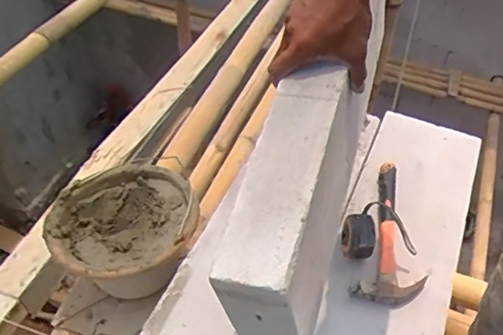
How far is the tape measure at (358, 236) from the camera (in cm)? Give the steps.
Edge pixels: (358, 213), (358, 259)
Actual span ~ 7.0 cm
Apparent span = 259 - 213 = 46 px
Focal length ~ 530 px
Distance = focal length * actual span / apparent span = 530 * 7.0 / 46 = 80.7 cm
